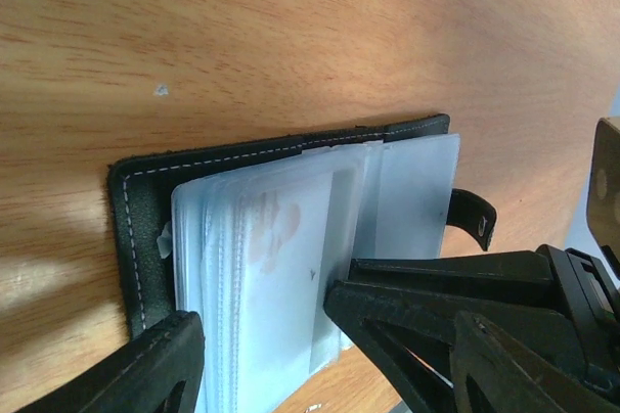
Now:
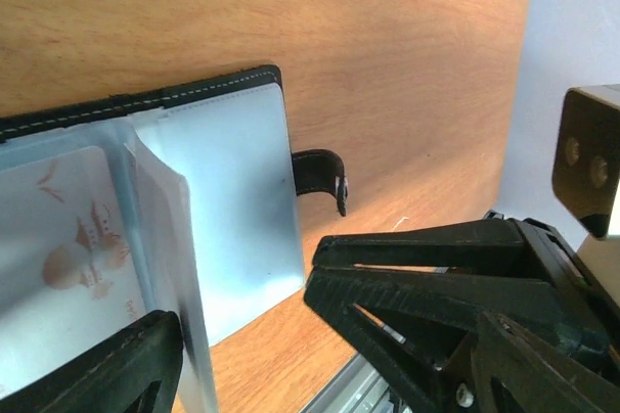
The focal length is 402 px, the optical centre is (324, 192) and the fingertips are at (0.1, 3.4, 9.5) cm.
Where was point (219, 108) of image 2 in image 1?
[418, 148]
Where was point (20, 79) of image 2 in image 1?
[306, 104]
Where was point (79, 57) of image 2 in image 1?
[338, 91]
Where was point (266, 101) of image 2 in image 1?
[448, 147]
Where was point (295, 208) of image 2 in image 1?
[441, 237]
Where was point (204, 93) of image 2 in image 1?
[409, 133]
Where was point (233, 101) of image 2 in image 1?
[428, 143]
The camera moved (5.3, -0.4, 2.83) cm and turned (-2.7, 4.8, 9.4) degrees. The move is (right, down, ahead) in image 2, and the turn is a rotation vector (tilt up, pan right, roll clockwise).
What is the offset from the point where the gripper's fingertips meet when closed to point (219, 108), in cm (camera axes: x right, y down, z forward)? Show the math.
Same point in image 1: (418, 148)
Lens distortion: small
Corrected for the turn = (418, 148) rotated by (2.7, -4.8, -9.4) degrees = (374, 118)
Disparity in x = 374 - 219 = 155 px
Pixels from centre = 374 - 324 = 50 px
Depth = (focal length * move right - pixels from centre * move ahead) / disparity = (402 * 5.3 - 50 * 2.83) / 155 = (2130.6 - 141.5) / 155 = 1989.1 / 155 = 12.8 cm
Right of the camera = (x - centre x) * depth / focal length = (219 - 324) * 12.8 / 402 = -3.3 cm
Down from the camera = (y - centre y) * depth / focal length = (108 - 192) * 12.8 / 402 = -2.7 cm
Offset = (right, down, depth) - fingertips = (-3.3, -2.7, 12.8) - (0.1, 3.4, 9.5) = (-3.4, -6.1, 3.3) cm
Would closing now pinch that exact spot? no
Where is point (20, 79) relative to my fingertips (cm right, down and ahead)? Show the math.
Same point in image 1: (306, 104)
Lens distortion: small
Corrected for the turn = (306, 104) rotated by (2.7, -4.8, -9.4) degrees = (256, 90)
Disparity in x = 256 - 20 = 236 px
Pixels from centre = 256 - 324 = -68 px
Depth = (focal length * move right - pixels from centre * move ahead) / disparity = (402 * 5.3 - (-68) * 2.83) / 236 = (2130.6 - (-192.44)) / 236 = 2323.04 / 236 = 9.8 cm
Right of the camera = (x - centre x) * depth / focal length = (20 - 324) * 9.8 / 402 = -7.4 cm
Down from the camera = (y - centre y) * depth / focal length = (79 - 192) * 9.8 / 402 = -2.8 cm
Offset = (right, down, depth) - fingertips = (-7.4, -2.8, 9.8) - (0.1, 3.4, 9.5) = (-7.5, -6.2, 0.3) cm
Would closing now pinch that exact spot? no
